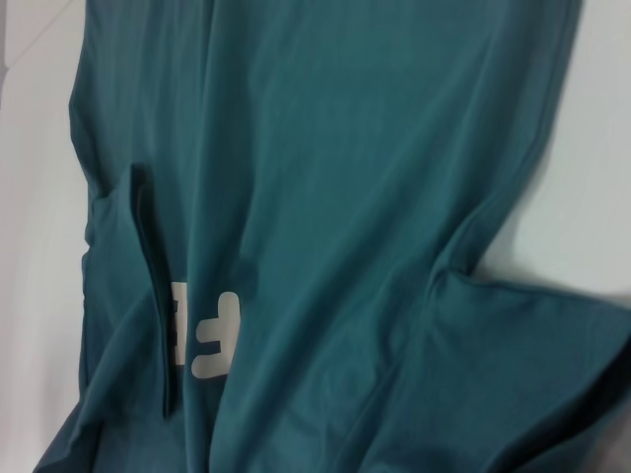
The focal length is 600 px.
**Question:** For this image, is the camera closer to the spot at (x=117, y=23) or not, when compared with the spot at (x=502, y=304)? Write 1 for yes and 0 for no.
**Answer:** 0

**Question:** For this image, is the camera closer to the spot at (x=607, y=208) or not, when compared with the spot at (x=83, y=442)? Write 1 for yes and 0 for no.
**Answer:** 1

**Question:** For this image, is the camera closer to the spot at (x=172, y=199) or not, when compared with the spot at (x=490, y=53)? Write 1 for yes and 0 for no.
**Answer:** 0

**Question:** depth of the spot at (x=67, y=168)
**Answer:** Around 23.8 in

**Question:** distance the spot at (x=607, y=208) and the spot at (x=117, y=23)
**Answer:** Around 17.6 in

